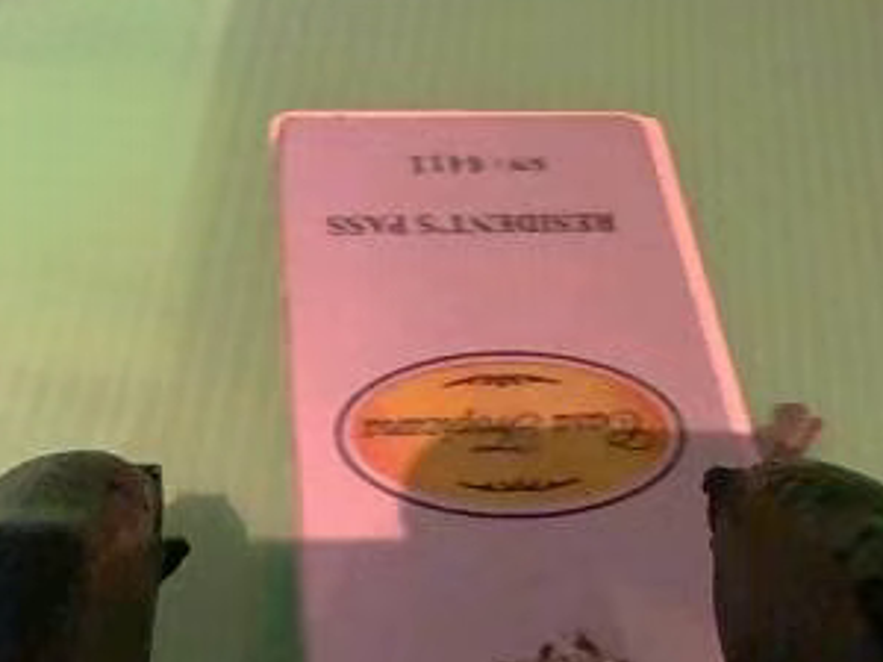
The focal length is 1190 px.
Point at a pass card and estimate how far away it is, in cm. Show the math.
Position in the image: (501, 410)
Edges: (296, 434), (746, 410)
Size in pixels = √((746 − 296)² + (434 − 410)²) = 451 px
True size ≈ 4.8 cm
Depth = focal length × true size ÷ size in pixels = 1190 × 4.8 ÷ 451 = 12.7 cm
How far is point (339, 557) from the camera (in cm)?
11.4
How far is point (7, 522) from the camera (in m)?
0.082
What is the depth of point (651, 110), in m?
0.153
